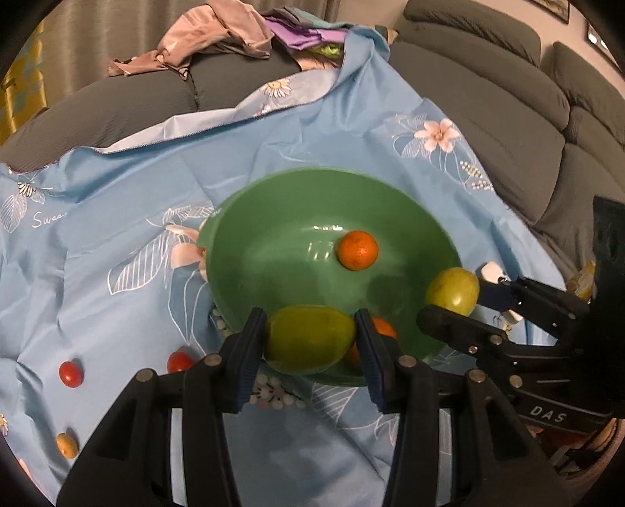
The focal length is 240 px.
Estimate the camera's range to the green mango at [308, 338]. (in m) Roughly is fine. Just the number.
0.09
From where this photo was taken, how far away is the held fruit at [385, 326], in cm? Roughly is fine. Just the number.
17
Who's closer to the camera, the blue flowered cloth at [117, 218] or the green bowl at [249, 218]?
green bowl
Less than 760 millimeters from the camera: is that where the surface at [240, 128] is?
Yes.
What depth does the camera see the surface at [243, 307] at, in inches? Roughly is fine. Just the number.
8
